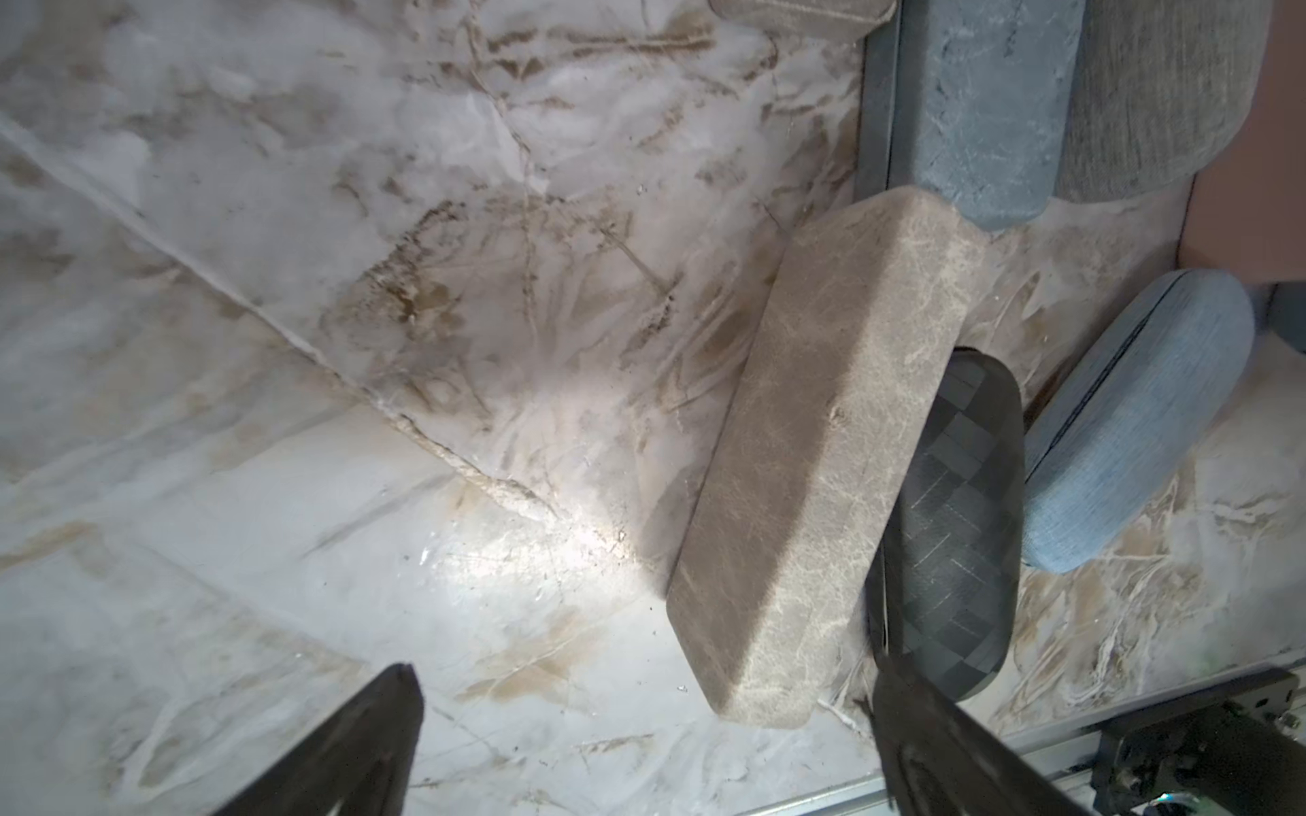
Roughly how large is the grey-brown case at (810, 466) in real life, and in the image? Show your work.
Real size ≈ 15.4 cm
Edges: (718, 713), (916, 188)
Apparent size = √((916 - 718)² + (713 - 188)²) = 561 px
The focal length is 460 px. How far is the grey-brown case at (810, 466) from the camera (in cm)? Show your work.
Depth = focal length × real size / apparent size = 460 × 15.4 / 561 = 12.6 cm
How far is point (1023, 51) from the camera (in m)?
0.157
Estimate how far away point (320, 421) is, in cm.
15.4
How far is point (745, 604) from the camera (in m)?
0.145
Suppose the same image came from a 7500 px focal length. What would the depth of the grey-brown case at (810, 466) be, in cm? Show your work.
Depth = focal length × real size / apparent size = 7500 × 15.4 / 561 = 205.9 cm
